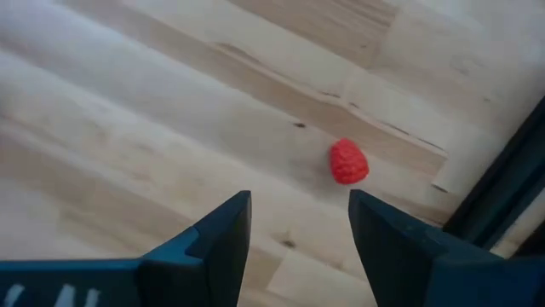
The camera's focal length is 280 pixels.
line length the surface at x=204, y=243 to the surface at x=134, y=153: 157 millimeters
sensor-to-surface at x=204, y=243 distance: 65 millimeters
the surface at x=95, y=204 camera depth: 210 millimeters
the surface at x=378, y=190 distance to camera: 190 millimeters
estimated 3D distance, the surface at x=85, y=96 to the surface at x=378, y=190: 209 millimeters
